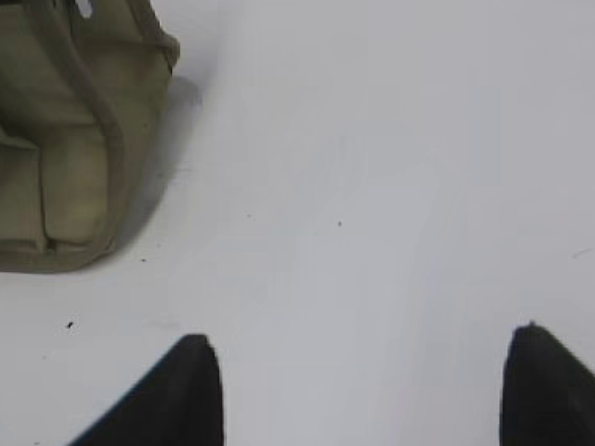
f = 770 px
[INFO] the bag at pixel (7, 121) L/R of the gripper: left
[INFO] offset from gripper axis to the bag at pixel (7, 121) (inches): 6.7 to the left and 1.3 down
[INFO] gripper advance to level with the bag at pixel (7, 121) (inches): 10.7
